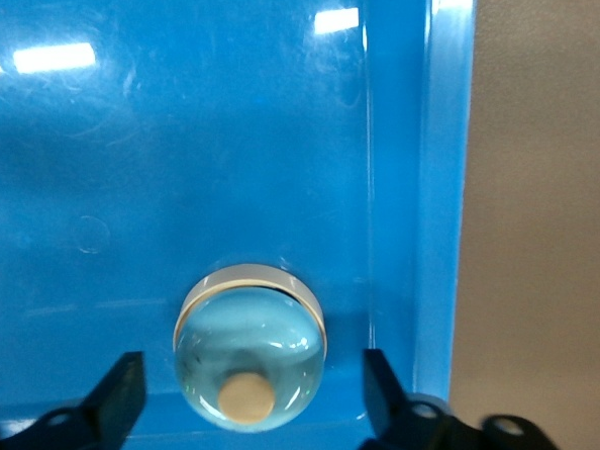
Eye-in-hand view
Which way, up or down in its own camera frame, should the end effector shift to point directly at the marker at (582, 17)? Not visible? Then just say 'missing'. missing
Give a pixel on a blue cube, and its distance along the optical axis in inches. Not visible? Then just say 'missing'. missing
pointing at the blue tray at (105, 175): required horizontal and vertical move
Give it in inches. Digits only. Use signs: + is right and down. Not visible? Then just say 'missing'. -2.2, -3.0
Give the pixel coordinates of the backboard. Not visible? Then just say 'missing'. missing
